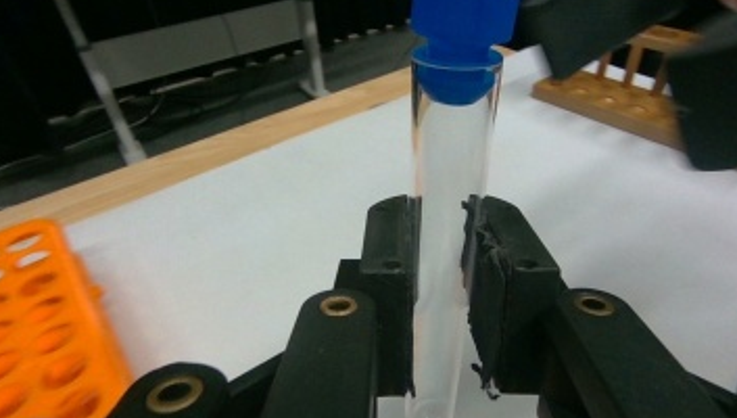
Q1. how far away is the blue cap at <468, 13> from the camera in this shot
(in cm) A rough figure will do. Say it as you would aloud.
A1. Six centimetres

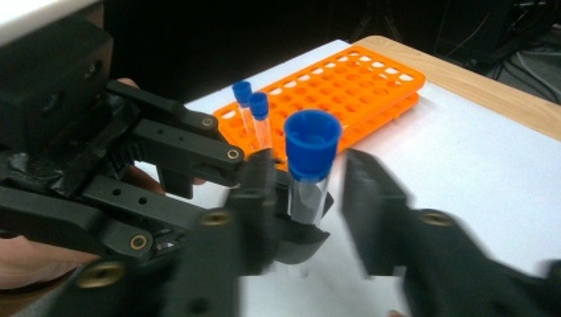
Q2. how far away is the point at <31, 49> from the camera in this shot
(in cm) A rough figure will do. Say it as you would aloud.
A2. Seven centimetres

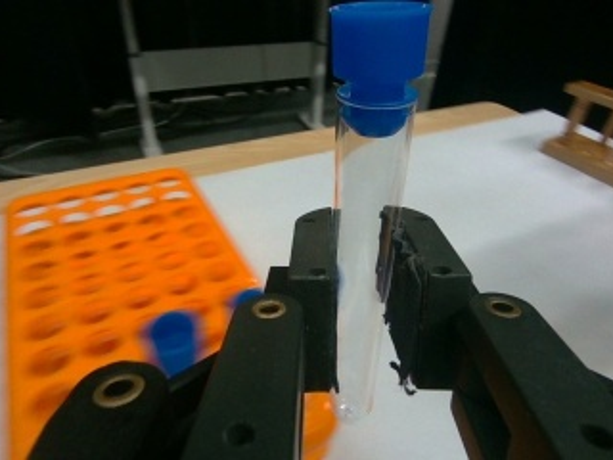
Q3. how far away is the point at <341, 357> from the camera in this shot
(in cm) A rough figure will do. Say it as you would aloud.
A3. Nine centimetres

